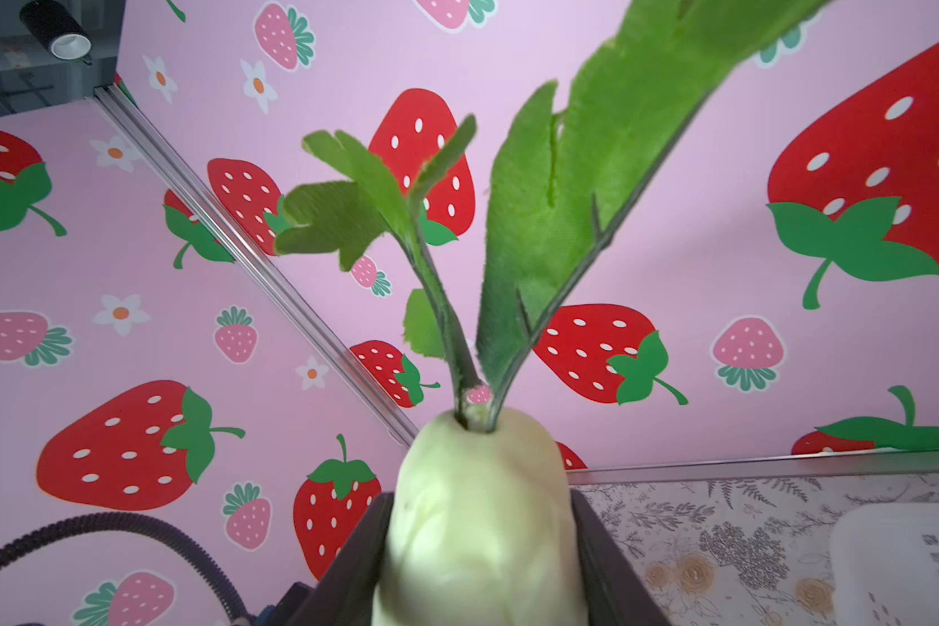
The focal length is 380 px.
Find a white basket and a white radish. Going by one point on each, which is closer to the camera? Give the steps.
White basket: pixel (906, 590), depth ≈ 27.4 cm
White radish: pixel (480, 580), depth ≈ 6.5 cm
Compare the depths: 6.5 < 27.4
Closer: white radish
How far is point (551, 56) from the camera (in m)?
0.353
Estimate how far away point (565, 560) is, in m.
0.070
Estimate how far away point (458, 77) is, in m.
0.400
